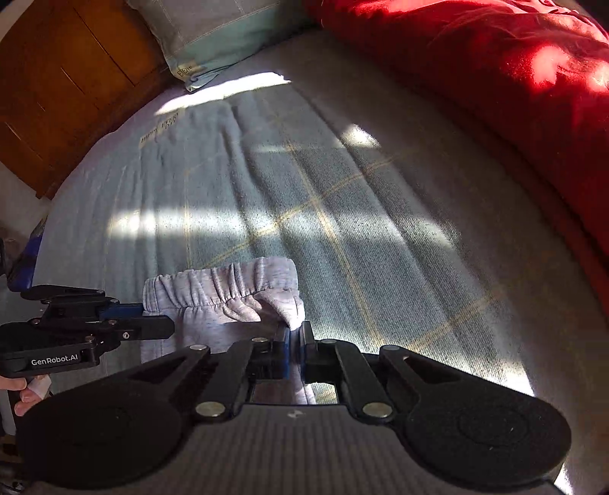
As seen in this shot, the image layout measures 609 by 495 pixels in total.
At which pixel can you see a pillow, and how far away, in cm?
[213,34], 44.1 cm

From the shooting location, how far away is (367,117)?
280mm

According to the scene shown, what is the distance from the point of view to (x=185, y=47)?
450 mm

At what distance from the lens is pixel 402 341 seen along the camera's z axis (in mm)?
182

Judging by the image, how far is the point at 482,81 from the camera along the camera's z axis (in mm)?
167

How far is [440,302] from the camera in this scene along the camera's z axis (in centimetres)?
18.3

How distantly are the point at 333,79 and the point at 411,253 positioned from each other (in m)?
0.29

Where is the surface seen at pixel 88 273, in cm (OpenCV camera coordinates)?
(-31.0, 1.6, 34.1)

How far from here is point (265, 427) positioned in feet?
0.17

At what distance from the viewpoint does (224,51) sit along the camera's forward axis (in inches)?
18.83

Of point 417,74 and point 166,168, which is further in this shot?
point 166,168

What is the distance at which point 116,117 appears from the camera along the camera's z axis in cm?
59.2

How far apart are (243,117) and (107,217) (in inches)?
10.58

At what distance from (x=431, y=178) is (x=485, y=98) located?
9.6 cm

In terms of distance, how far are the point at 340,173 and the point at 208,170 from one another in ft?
0.57

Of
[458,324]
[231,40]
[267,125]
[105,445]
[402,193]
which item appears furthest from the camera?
[231,40]

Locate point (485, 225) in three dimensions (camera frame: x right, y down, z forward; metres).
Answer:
(0.153, -0.030, 0.190)

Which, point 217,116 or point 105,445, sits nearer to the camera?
point 105,445
